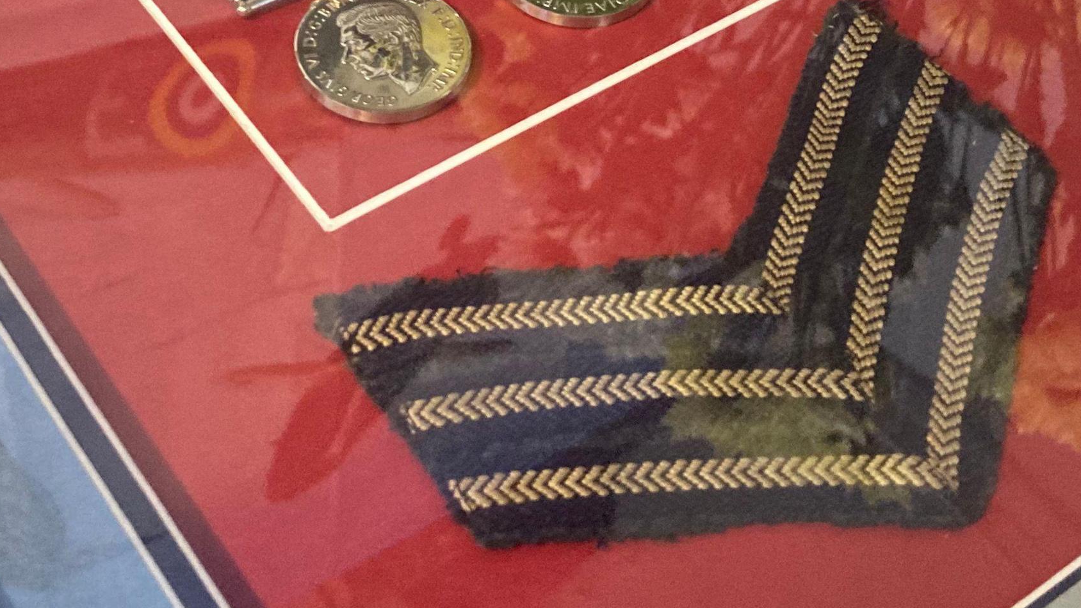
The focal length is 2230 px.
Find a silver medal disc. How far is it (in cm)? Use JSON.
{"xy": [383, 52], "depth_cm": 45.6}
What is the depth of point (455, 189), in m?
0.437
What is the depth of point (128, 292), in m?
0.417
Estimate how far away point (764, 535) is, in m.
0.395
